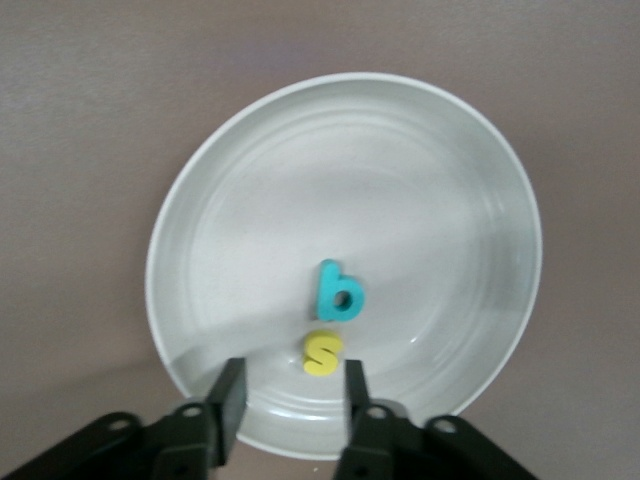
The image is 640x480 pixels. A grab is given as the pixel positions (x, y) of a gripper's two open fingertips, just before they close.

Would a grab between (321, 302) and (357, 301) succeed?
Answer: No

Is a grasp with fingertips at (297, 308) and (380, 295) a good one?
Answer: Yes

